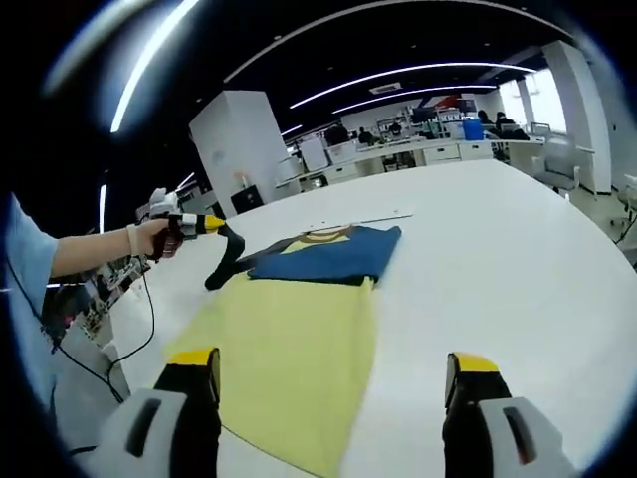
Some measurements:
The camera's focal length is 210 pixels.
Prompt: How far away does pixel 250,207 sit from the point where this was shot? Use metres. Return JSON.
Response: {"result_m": 2.63}

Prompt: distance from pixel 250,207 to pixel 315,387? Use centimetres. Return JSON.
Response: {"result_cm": 277}

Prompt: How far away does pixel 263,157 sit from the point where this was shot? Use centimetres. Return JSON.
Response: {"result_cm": 281}

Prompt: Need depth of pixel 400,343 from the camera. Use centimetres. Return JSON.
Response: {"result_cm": 19}

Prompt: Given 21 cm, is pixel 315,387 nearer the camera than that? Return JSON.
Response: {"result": true}

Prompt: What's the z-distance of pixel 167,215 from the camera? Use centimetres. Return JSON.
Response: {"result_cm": 34}

